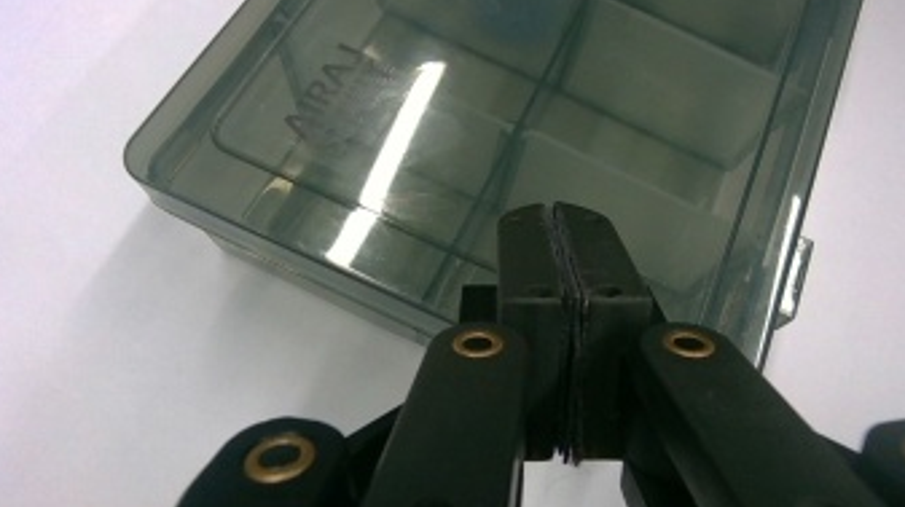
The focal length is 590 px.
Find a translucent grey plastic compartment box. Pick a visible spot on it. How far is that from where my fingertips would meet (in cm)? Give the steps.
Where the fingertips would meet: pixel (559, 289), depth ~ 11.2 cm
Translucent grey plastic compartment box: pixel (414, 38), depth ~ 19.0 cm
Forward = object depth - fingertip depth = 19.0 - 11.2 = 7.8 cm
Right of the fingertips ~ -4.0 cm
Down from the fingertips ~ -8.1 cm
Total distance = sqrt(forward**2 + right**2 + down**2) = sqrt(7.8**2 + (-4.0)**2 + (-8.1)**2) = 11.9 cm
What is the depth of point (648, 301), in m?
0.085
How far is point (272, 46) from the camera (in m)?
0.140
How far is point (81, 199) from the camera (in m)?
0.159
